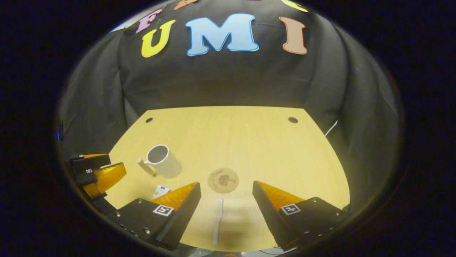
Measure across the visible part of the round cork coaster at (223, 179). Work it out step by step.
Physical size ≈ 8.9 cm
Opposite edges: (207, 180), (238, 180)
Size in pixels = 238 − 207 = 31 px
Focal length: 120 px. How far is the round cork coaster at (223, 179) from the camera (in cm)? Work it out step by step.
Distance from the camera = focal length × physical size / size in pixels = 120 × 8.9 / 31 = 34.5 cm
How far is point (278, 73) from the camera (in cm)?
45.3
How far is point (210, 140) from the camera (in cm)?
46.3
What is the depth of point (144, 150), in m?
0.434
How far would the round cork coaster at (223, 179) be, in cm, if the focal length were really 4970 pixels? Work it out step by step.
Distance from the camera = focal length × physical size / size in pixels = 4970 × 8.9 / 31 = 1426.9 cm
